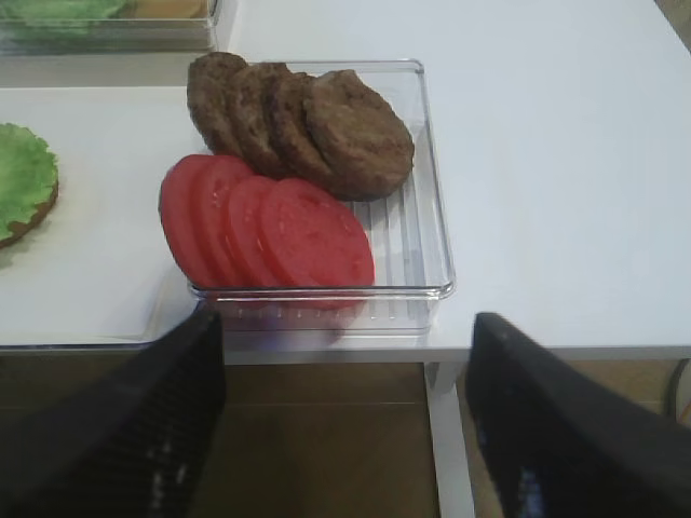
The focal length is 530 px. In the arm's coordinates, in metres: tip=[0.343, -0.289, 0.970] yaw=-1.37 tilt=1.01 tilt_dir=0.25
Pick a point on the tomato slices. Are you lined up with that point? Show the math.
Tomato slices: pixel (271, 232)
Going straight down, the gripper lands at: (368, 491)
Gap right in the image ≈ -0.047 m
Gap up in the image ≈ 0.113 m
Image right, in the arm's axes = (cos(yaw), sin(yaw)) = (cos(-1.37), sin(-1.37)) = (0.199, -0.980)
Image up, in the arm's axes = (-sin(yaw), cos(yaw)) = (0.980, 0.199)
Move = gap right · image right + gap up · image up = -0.047 · (0.199, -0.980) + 0.113 · (0.980, 0.199) = (0.101, 0.069) m
New position = tip + move = (0.343, -0.289) + (0.101, 0.069) = (0.444, -0.220) m
Length of the move = √(0.101² + 0.069²) = 0.122 m
Lined up (within 0.02 m)? 0.122 ≥ 0.02, so no
